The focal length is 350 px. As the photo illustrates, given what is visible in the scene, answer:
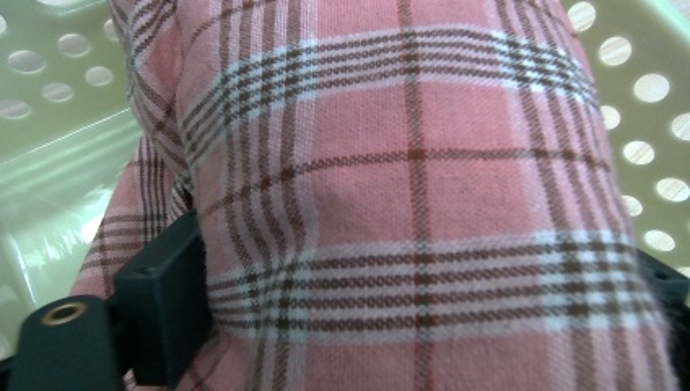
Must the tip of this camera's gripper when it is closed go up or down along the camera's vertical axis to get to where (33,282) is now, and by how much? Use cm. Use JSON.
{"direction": "down", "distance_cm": 2.5}

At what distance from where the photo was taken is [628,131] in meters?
0.114

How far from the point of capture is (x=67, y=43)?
0.353 feet

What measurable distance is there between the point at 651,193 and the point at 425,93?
11.9 centimetres

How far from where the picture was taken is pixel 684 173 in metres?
0.108

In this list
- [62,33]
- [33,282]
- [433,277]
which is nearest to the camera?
[433,277]

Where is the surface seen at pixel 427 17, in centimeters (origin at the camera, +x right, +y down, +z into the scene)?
(1.1, -2.5, 4.9)

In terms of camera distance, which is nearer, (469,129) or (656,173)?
(469,129)

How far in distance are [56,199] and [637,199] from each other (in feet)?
0.714

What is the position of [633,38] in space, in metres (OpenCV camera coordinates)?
(0.084, -0.046, 0.102)

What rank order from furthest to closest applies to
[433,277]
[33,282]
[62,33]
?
[33,282] > [62,33] > [433,277]

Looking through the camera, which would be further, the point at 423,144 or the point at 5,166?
the point at 5,166

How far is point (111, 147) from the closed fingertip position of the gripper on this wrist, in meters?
0.112

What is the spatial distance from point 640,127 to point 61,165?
208 mm

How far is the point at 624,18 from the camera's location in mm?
102

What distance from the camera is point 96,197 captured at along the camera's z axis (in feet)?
0.467

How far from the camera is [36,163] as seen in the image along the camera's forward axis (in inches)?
5.35

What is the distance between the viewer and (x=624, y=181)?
0.403ft

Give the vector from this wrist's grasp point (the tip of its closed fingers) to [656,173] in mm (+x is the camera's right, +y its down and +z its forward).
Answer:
(91, -15, 0)

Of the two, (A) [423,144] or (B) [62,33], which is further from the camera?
(B) [62,33]

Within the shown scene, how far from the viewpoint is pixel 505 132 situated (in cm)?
4.4

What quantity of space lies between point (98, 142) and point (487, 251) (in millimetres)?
156

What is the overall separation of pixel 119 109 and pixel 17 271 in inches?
2.80

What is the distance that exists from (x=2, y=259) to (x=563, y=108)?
0.180 meters

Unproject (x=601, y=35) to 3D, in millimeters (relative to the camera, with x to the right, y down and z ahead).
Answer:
(79, -49, 107)

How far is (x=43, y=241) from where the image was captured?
0.137 m

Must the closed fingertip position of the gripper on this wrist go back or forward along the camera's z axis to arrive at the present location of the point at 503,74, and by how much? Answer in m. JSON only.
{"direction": "back", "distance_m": 0.066}
